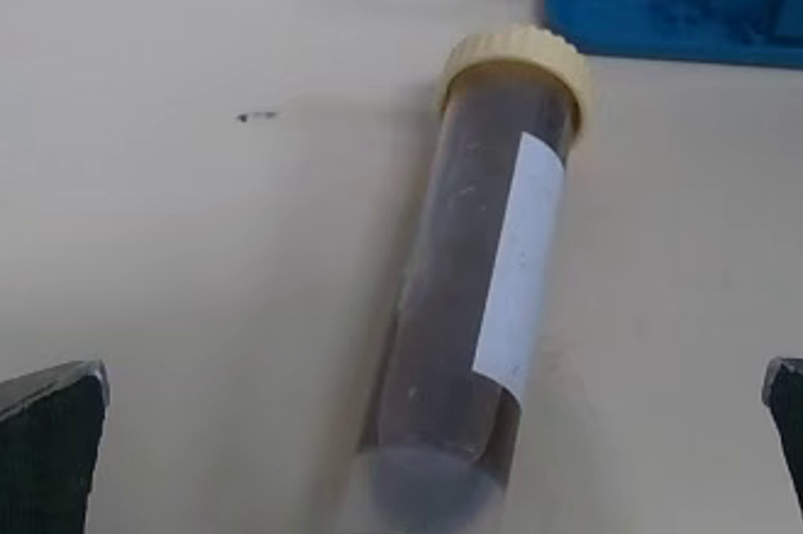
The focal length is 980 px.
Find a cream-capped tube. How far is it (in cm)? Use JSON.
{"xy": [438, 435], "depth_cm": 16.1}
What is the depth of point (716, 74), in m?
0.235
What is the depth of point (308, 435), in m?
0.184
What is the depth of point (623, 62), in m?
0.240
